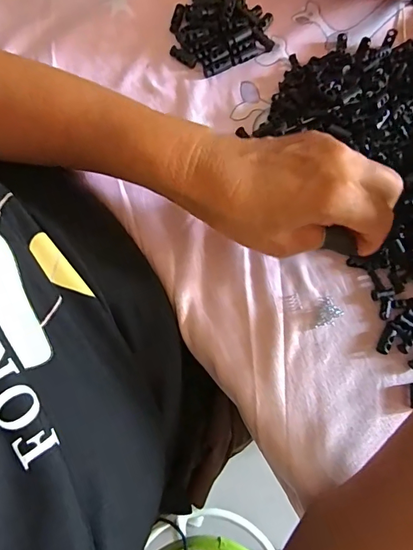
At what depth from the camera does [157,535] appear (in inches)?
26.98

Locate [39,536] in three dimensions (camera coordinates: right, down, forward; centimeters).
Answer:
(-7.2, 11.3, 17.3)

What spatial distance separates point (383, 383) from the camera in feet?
0.968

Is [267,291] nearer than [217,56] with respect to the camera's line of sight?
Yes

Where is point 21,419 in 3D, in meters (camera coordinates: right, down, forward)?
(-0.084, 0.066, 0.183)

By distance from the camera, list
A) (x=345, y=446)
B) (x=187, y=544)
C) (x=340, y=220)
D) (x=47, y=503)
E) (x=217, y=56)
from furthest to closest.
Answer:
(x=187, y=544)
(x=217, y=56)
(x=345, y=446)
(x=340, y=220)
(x=47, y=503)

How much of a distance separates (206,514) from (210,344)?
0.541 m

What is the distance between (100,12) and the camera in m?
0.373

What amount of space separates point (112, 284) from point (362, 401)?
195mm

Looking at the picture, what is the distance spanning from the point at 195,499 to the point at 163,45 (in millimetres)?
419

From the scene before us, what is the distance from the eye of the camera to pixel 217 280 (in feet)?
1.017

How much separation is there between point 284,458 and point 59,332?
0.178m

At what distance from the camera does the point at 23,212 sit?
0.837 ft

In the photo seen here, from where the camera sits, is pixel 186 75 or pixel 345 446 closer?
pixel 345 446

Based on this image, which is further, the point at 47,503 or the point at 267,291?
the point at 267,291

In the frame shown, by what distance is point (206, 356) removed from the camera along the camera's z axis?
1.003 feet

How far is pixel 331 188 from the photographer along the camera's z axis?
22.3 centimetres

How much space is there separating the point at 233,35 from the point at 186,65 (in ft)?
0.158

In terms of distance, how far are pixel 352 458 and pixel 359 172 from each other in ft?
0.625

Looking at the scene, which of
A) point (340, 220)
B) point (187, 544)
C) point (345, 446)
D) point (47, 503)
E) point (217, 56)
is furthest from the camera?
point (187, 544)

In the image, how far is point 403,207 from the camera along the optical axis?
1.009ft

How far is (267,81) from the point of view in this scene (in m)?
0.361

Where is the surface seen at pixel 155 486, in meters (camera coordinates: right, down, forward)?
(-0.032, 0.131, 0.248)
